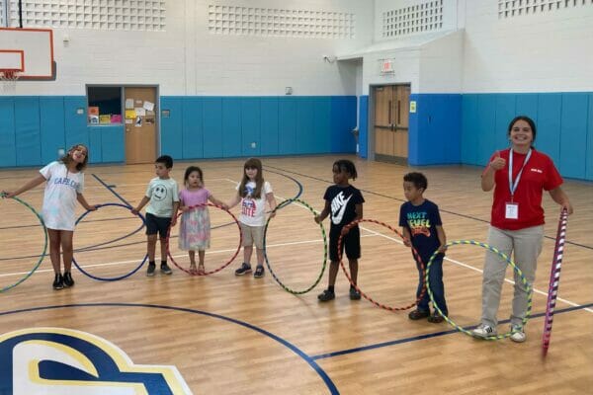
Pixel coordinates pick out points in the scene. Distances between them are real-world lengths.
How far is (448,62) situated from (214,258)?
14783 mm

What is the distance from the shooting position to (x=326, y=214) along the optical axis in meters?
7.23

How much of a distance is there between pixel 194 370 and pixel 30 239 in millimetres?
6394

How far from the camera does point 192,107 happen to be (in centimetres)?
2341

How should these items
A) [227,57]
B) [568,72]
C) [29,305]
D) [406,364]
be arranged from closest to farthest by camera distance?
[406,364]
[29,305]
[568,72]
[227,57]

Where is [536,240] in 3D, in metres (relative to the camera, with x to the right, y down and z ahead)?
(2.13, 0.38, 5.77)

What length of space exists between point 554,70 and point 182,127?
12542 millimetres

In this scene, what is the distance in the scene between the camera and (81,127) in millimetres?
21922

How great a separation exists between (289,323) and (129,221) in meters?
6.45

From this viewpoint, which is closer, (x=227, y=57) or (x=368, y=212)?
(x=368, y=212)

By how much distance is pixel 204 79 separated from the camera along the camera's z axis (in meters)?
23.5

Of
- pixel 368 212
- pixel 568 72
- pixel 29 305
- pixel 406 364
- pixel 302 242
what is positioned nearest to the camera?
pixel 406 364

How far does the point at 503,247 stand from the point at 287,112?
64.8 ft

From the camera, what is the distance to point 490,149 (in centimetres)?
2102

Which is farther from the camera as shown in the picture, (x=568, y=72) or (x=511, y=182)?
(x=568, y=72)

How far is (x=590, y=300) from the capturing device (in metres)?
7.32

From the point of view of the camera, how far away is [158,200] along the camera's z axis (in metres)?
8.24

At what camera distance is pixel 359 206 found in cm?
704

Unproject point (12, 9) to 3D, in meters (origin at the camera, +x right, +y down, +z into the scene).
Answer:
(-8.94, -5.92, 20.44)

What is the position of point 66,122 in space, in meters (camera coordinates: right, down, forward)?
(-7.66, -2.49, 21.66)

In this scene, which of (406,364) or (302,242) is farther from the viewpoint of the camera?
(302,242)

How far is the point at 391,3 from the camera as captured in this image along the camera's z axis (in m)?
25.0

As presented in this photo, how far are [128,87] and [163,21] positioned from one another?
2604 millimetres
